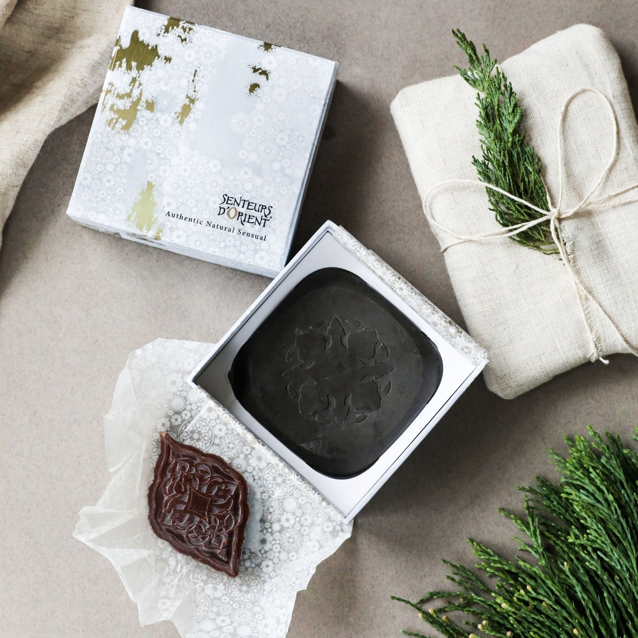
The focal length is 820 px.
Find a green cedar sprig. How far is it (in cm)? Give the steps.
Position in the image: (505, 150)
Endpoints: (457, 29), (538, 249)
Apparent size = sqrt((538 - 457)^2 + (249 - 29)^2) = 234 px
True size: about 10.9 cm
Distance from the camera = focal length * true size / apparent size = 820 * 10.9 / 234 = 38.2 cm
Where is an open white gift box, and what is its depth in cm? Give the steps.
Position in the image: (339, 367)
Endpoints: (242, 316), (439, 418)
Apparent size = sqrt((439 - 242)^2 + (418 - 316)^2) = 222 px
True size: about 10.3 cm
Distance from the camera = focal length * true size / apparent size = 820 * 10.3 / 222 = 38.0 cm
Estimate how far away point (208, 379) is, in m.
0.38
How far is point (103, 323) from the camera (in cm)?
43.5
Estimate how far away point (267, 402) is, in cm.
38.4
